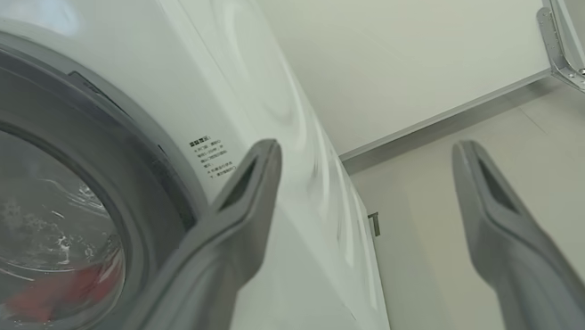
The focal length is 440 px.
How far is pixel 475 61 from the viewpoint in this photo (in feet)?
3.181

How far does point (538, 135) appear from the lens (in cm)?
91.9

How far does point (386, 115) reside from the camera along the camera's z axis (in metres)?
1.038

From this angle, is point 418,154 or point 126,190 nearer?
point 126,190

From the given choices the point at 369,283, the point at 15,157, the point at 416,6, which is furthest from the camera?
the point at 416,6

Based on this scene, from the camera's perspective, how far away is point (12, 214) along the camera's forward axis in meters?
0.558

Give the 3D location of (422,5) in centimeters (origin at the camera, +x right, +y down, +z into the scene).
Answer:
(28.3, -34.8, 91.5)

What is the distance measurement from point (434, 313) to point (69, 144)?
565 mm

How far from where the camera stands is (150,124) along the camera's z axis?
0.424 meters

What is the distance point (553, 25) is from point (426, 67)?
309mm

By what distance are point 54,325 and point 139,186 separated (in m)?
0.265

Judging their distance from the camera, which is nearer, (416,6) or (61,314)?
(61,314)

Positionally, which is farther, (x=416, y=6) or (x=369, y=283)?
(x=416, y=6)

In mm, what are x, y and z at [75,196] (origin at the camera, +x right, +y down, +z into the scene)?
(-243, 35, 529)

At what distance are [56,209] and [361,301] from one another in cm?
39.4

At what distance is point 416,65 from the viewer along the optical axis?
978 millimetres

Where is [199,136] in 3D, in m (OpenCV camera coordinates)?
(-0.089, -0.029, 0.439)

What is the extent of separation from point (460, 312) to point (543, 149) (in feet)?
1.416

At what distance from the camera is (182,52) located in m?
0.402

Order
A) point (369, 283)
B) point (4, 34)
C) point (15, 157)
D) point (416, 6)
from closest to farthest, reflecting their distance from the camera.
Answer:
point (4, 34) < point (15, 157) < point (369, 283) < point (416, 6)

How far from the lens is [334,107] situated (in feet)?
3.390

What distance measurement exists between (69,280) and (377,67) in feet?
2.351

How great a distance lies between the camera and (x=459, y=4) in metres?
0.912
